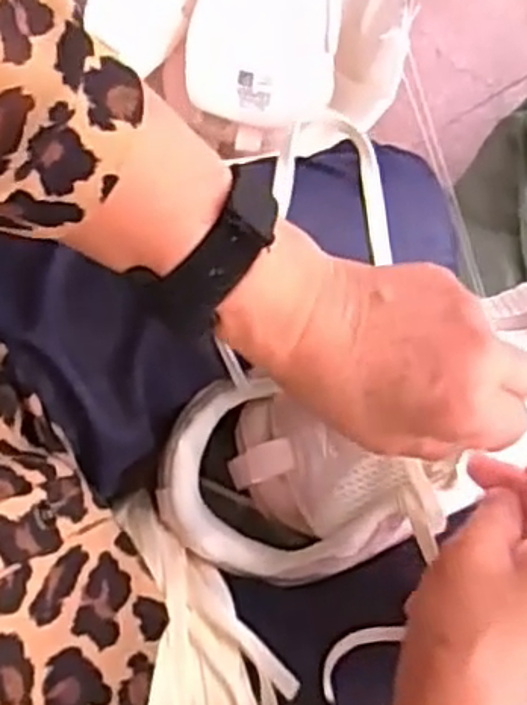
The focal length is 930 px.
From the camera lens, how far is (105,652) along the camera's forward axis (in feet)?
1.22

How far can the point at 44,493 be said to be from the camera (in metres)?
0.36

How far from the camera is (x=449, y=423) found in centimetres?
34.3

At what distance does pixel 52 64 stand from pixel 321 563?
26.7 cm

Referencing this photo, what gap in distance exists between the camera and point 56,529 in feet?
1.18

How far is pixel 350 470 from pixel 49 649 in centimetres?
15.6

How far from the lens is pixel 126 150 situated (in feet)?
0.96

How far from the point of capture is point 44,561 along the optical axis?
349 millimetres

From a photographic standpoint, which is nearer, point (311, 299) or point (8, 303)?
point (311, 299)

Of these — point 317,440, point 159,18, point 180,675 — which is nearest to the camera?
point 180,675

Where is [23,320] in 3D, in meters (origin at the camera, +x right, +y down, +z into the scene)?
(-0.108, -0.015, 0.417)

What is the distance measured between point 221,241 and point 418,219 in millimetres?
190

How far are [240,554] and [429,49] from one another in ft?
2.15

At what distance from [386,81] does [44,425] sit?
27.8cm

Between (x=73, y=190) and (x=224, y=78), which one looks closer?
(x=73, y=190)

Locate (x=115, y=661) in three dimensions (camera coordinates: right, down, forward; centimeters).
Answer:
(-5.7, 11.8, 37.4)

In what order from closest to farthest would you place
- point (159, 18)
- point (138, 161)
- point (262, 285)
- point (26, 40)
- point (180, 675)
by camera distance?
point (26, 40)
point (138, 161)
point (262, 285)
point (180, 675)
point (159, 18)

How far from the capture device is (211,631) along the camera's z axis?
41.8 cm

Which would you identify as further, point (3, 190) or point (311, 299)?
point (311, 299)

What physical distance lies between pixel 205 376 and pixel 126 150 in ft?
0.62

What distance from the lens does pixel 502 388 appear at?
1.158ft

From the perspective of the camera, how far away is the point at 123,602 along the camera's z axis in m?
0.38

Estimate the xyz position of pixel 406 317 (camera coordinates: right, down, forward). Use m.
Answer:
(0.053, -0.013, 0.347)
